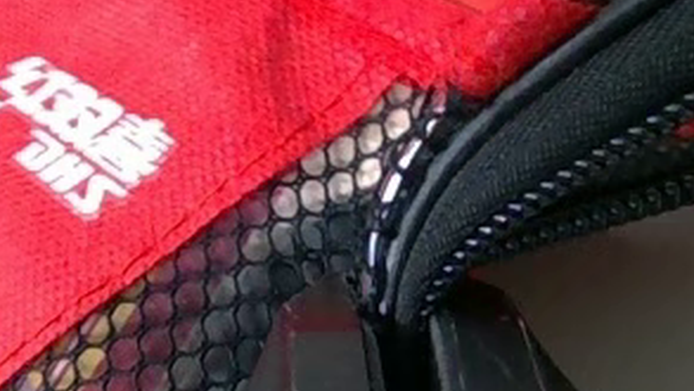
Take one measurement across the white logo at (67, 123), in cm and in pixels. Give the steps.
True size: about 1.4 cm
Edges: (28, 170), (96, 91)
Size in pixels = sqrt((96 - 28)^2 + (170 - 91)^2) = 104 px
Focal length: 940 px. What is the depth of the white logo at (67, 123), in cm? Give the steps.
Depth = focal length * true size / size in pixels = 940 * 1.4 / 104 = 12.7 cm
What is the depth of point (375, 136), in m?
0.10
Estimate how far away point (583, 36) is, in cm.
7.6
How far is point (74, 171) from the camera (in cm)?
11.8
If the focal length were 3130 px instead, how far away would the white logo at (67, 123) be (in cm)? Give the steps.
Depth = focal length * true size / size in pixels = 3130 * 1.4 / 104 = 42.1 cm
